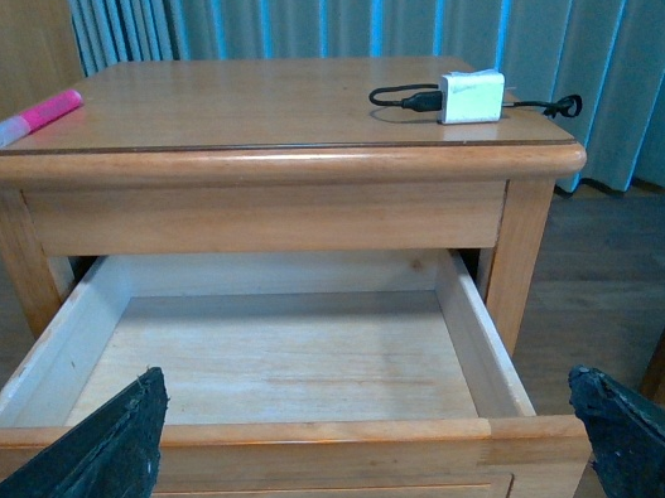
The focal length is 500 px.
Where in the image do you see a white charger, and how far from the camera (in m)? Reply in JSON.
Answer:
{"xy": [475, 96], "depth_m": 0.410}

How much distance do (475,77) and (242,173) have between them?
199mm

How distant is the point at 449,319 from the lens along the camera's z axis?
0.487 metres

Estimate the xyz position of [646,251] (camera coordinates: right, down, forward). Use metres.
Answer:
(0.837, 0.007, 1.345)

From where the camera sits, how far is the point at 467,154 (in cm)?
37.2

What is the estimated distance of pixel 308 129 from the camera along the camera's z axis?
40.6 centimetres

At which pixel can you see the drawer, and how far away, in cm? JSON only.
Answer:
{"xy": [295, 436], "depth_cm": 25.3}

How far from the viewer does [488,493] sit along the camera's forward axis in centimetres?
27.5

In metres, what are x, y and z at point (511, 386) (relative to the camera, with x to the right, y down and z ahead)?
(0.118, 0.090, 0.328)

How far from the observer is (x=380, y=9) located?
4.528ft

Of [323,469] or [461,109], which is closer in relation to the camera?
[323,469]

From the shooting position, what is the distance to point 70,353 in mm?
398

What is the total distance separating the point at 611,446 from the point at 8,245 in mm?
440

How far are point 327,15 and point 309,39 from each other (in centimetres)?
7.7

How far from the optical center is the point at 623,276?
1.234 m

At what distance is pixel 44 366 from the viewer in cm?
36.0

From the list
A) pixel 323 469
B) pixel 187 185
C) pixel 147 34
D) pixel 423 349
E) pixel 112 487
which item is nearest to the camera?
pixel 112 487

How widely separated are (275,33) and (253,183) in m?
1.155

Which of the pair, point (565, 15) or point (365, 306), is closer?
point (365, 306)
